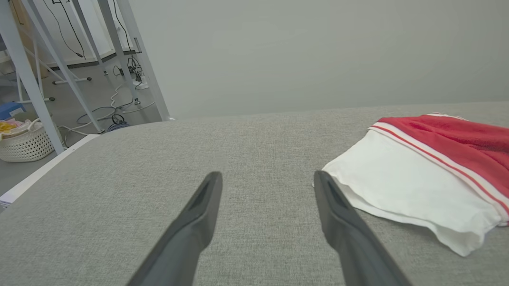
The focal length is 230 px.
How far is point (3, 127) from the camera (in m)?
0.986
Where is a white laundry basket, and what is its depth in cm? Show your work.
Position in the image: (20, 140)
Edges: (12, 129), (29, 161)
Size in pixels = sqrt((29 - 12)^2 + (161 - 129)^2) = 36 px
Physical size: about 15.6 cm
Depth = focal length * physical size / size in pixels = 230 * 15.6 / 36 = 99.7 cm
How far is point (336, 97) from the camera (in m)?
0.582
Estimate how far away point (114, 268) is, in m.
0.176
